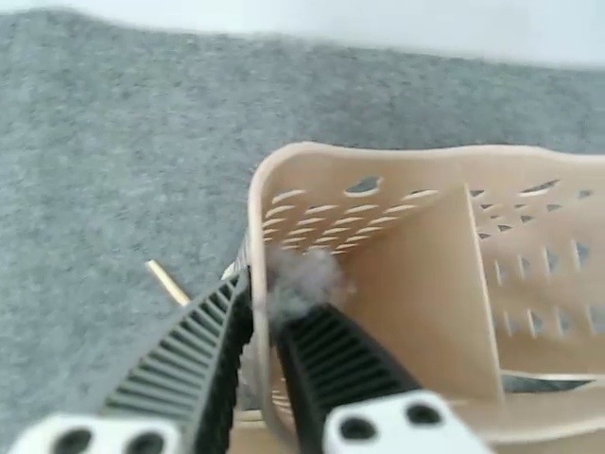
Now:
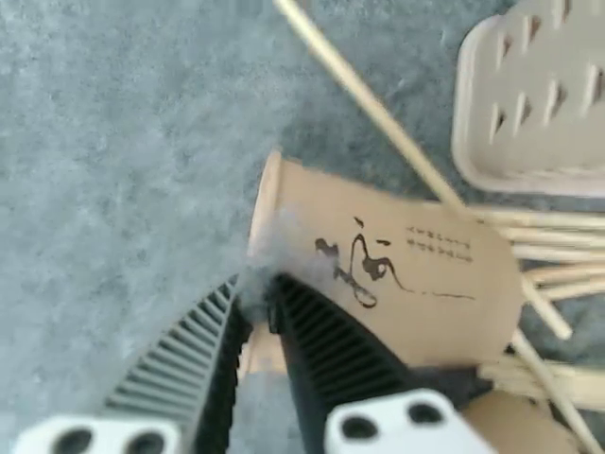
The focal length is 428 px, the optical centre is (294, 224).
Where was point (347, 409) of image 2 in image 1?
on the gripper
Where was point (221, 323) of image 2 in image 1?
on the gripper
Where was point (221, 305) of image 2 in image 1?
on the gripper
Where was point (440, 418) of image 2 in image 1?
on the gripper
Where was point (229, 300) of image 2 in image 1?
on the gripper
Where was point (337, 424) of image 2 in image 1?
on the gripper
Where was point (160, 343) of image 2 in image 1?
on the gripper
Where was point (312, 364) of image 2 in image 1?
on the gripper
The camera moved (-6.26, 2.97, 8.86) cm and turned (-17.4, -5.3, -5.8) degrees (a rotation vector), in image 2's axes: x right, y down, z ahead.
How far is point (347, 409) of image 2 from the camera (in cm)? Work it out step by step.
Same point in image 1: it moves with the camera, so can't triangulate
Estimated depth: about 7.7 cm
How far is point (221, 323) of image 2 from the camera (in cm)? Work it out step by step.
Same point in image 1: it moves with the camera, so can't triangulate
Estimated depth: about 10.6 cm
